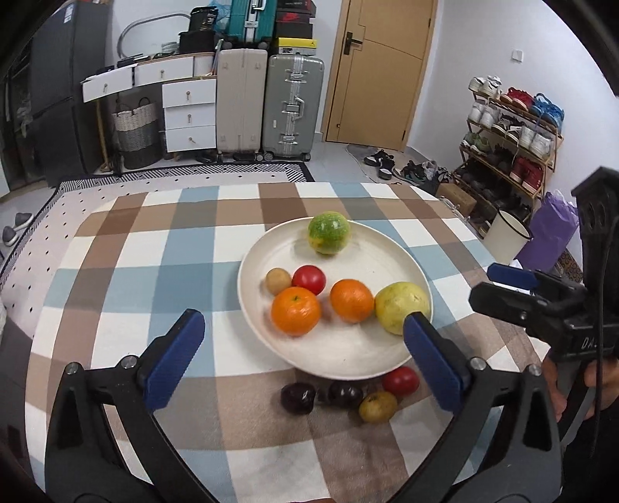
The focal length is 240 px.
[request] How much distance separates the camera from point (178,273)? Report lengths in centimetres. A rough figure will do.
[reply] 29
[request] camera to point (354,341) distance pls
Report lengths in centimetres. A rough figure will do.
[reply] 26
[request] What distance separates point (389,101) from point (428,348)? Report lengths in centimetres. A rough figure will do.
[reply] 295
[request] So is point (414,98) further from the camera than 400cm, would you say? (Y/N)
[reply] N
